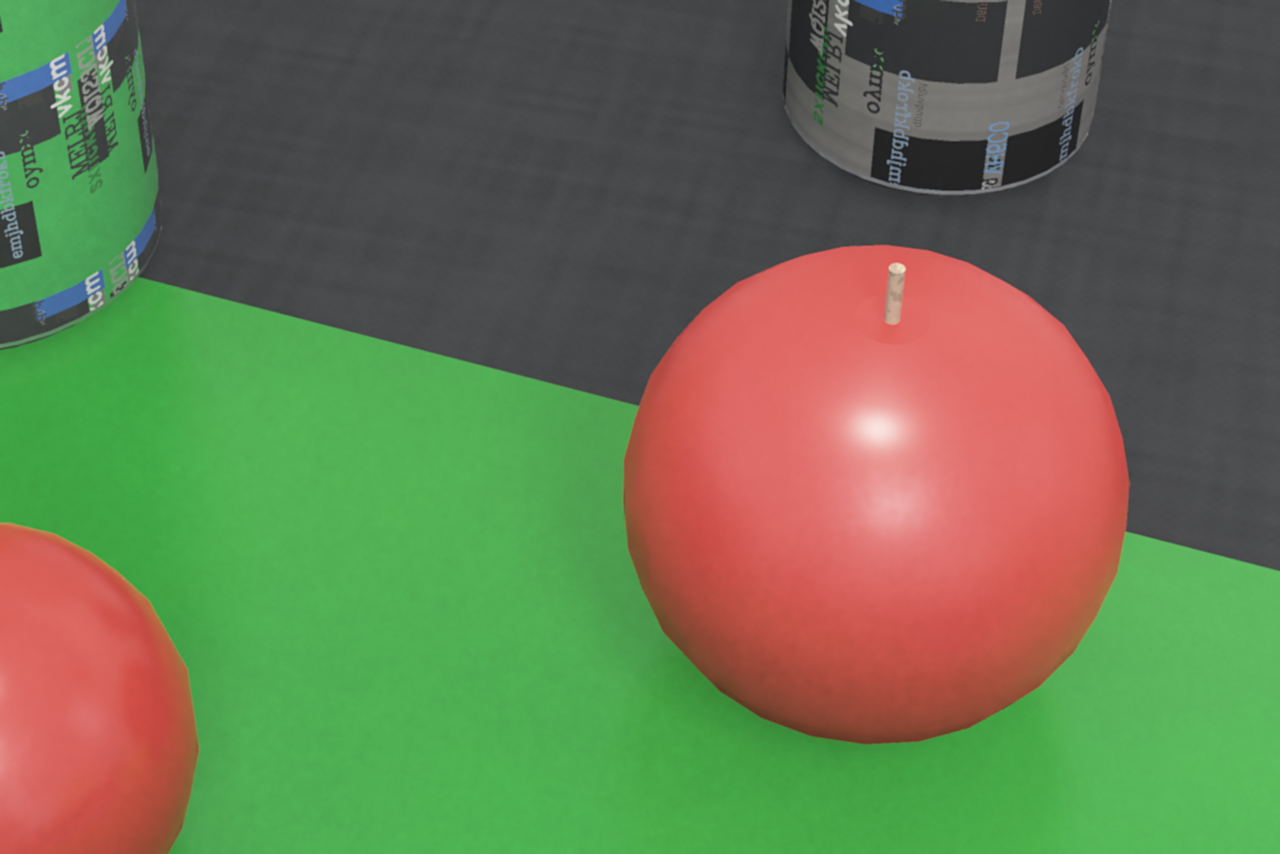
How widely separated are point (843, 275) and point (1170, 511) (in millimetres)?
102

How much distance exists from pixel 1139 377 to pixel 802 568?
0.140m

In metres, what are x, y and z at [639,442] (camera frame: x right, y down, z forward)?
(0.000, 0.002, 0.439)

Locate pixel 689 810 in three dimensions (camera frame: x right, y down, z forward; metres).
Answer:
(0.008, 0.063, 0.450)

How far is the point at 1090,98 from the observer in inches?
22.37

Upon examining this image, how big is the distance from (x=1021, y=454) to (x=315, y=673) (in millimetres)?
131

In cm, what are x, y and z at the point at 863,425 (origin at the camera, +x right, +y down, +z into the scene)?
(3.4, 0.0, 41.2)

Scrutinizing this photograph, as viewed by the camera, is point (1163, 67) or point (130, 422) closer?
point (130, 422)

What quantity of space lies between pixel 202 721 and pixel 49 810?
0.075m

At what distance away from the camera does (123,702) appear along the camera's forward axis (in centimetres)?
39.7

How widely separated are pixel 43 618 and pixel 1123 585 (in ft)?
0.639

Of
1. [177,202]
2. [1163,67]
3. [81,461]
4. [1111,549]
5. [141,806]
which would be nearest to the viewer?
[141,806]

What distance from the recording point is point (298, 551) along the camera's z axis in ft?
1.610

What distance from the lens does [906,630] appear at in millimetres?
414

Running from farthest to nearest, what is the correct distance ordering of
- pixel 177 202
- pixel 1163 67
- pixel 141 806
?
pixel 1163 67 > pixel 177 202 > pixel 141 806

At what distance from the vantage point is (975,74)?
542mm

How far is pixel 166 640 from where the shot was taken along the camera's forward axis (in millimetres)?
414

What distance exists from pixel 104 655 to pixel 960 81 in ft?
0.741

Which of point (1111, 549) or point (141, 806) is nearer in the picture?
point (141, 806)

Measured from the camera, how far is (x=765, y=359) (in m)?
0.422

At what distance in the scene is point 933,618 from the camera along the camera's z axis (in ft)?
1.357

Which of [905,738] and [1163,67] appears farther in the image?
[1163,67]

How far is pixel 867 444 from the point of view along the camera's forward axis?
1.349ft
